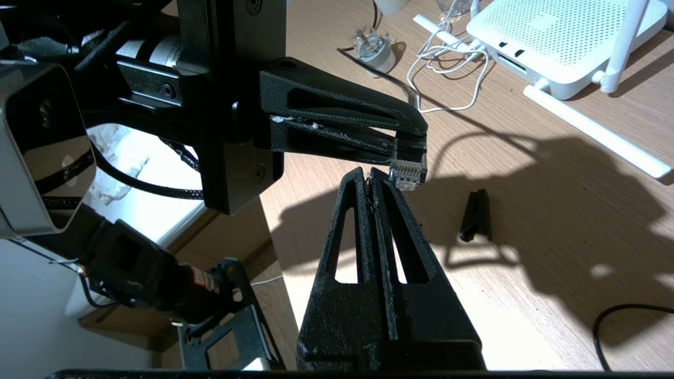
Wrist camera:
Please determine how far apart the black clip at <476, 214> and the router at <563, 48> are. Give it in cm.
roughly 19.7 cm
wondering how long the black clip at <476, 214> is
Give it in cm.
roughly 4.9 cm
